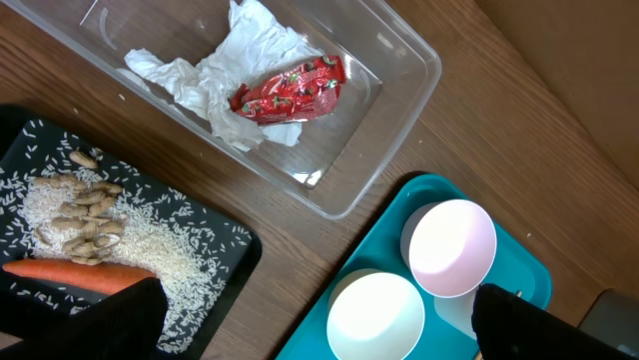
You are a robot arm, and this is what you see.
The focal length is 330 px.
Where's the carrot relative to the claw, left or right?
Left.
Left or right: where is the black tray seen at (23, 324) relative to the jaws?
From what I can see, left.
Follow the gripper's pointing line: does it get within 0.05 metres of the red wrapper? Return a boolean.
true
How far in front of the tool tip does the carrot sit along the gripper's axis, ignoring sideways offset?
About 0.174 metres, forward only.
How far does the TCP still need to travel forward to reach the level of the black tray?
0.153 metres in the pointing direction.
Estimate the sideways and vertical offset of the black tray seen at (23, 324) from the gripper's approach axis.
It's 0.296 metres left and 0.197 metres down.
